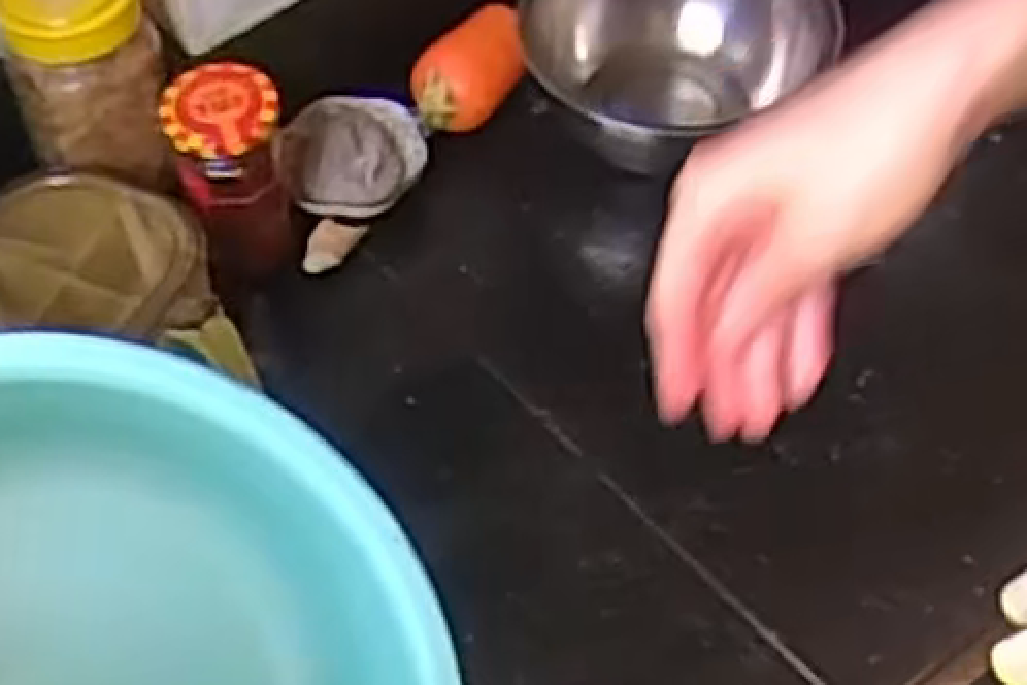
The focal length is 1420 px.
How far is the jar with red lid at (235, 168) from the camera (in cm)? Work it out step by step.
Edge pixels: (215, 61), (237, 276)
Physical size ~ 12.5 cm
Apparent size = sqrt((237 - 215)**2 + (276 - 61)**2) = 216 px
Distance from the camera = focal length * physical size / apparent size = 1420 * 12.5 / 216 = 82.2 cm
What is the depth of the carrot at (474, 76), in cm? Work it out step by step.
Edge pixels: (412, 104), (519, 21)
Physical size ~ 8.4 cm
Apparent size = sqrt((519 - 412)**2 + (104 - 21)**2) = 135 px
Distance from the camera = focal length * physical size / apparent size = 1420 * 8.4 / 135 = 88.4 cm
